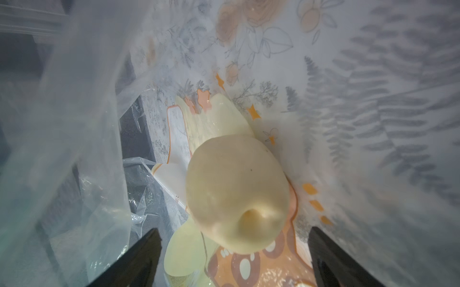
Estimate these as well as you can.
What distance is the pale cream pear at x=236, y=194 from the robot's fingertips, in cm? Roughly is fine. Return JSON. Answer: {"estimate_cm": 2}
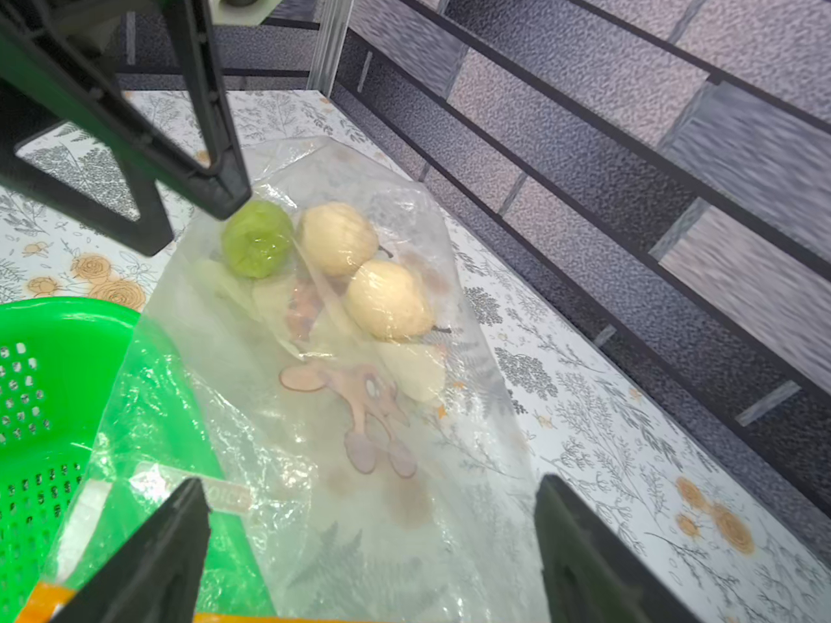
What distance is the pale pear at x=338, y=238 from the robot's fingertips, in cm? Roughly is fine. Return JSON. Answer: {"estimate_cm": 35}
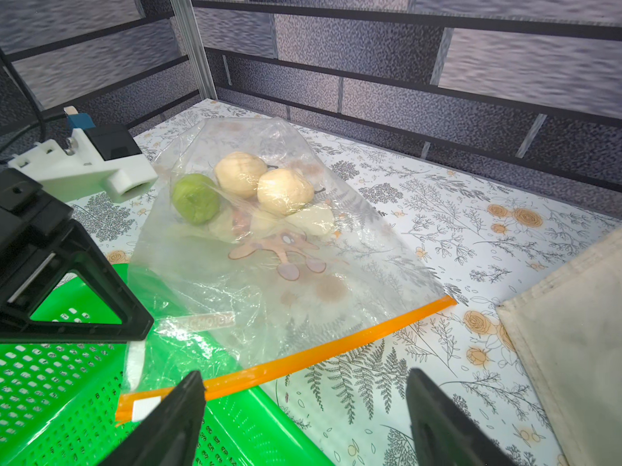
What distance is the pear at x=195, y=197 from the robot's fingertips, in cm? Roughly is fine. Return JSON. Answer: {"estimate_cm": 34}
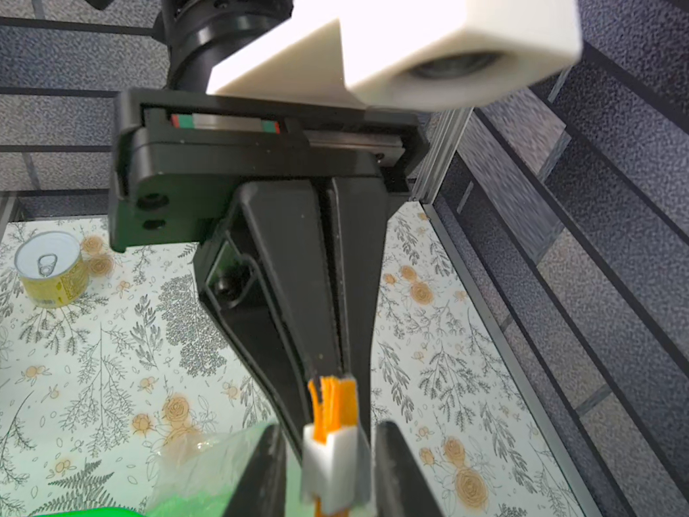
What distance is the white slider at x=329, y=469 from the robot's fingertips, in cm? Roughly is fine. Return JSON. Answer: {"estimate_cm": 1}
